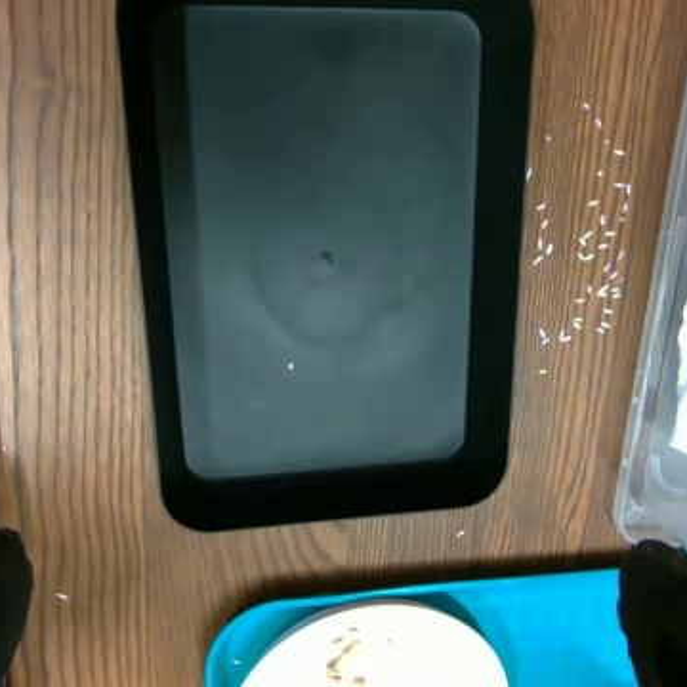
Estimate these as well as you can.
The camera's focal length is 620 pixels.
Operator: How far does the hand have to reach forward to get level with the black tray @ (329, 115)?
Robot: 26.4 centimeters in the pointing direction.
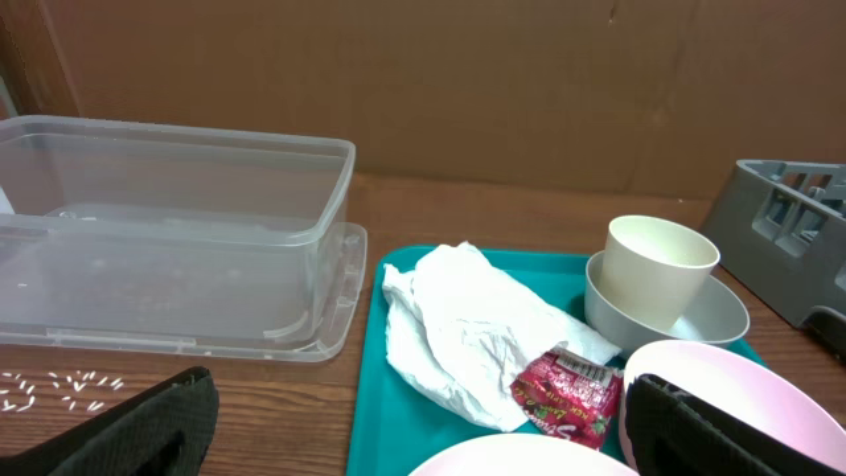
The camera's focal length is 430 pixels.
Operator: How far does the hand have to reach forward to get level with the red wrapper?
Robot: 12.6 centimeters in the pointing direction.
